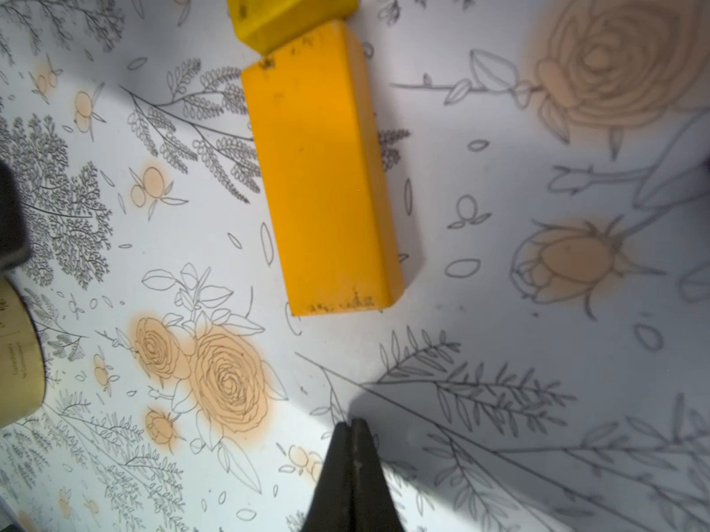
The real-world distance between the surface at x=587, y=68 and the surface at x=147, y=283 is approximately 15.8 centimetres.
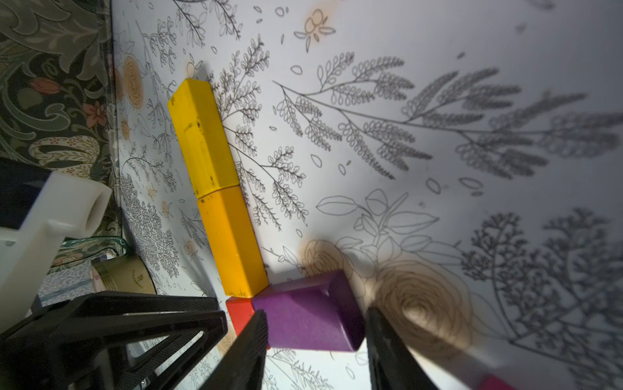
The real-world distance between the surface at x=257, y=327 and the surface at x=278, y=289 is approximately 3.5 centimetres.
